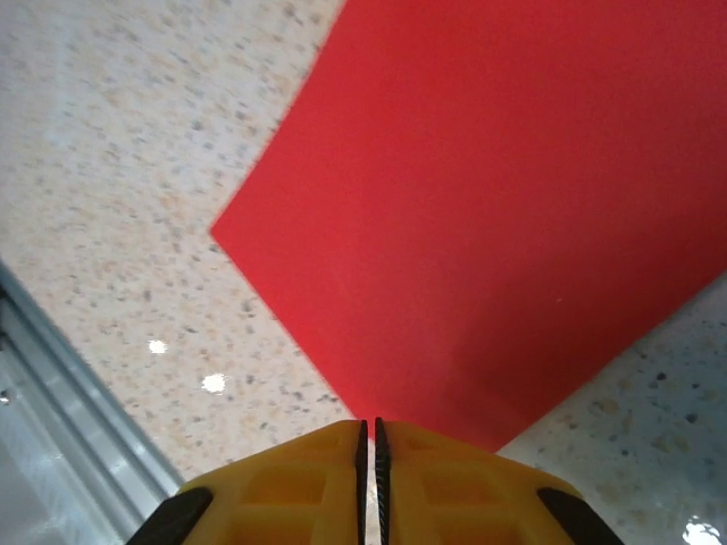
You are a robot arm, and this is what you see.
Which is the more faraway one, the rail at pixel column 46, row 375 or the spot at column 93, row 53?
Options: the rail at pixel column 46, row 375 | the spot at column 93, row 53
the rail at pixel column 46, row 375
Which would the camera see as farther away: the spot at column 419, row 487 or the paper at pixel column 489, row 204?
Options: the spot at column 419, row 487 | the paper at pixel column 489, row 204
the paper at pixel column 489, row 204
What's the range from the camera to the spot at column 209, row 27?
Options: 2.7 inches | 5.3 inches | 10.1 inches | 1.4 inches
5.3 inches
For the log: distance between the spot at column 265, row 315 and the spot at column 339, row 348?
Options: 1.2 inches | 3.9 inches | 2.1 inches
1.2 inches
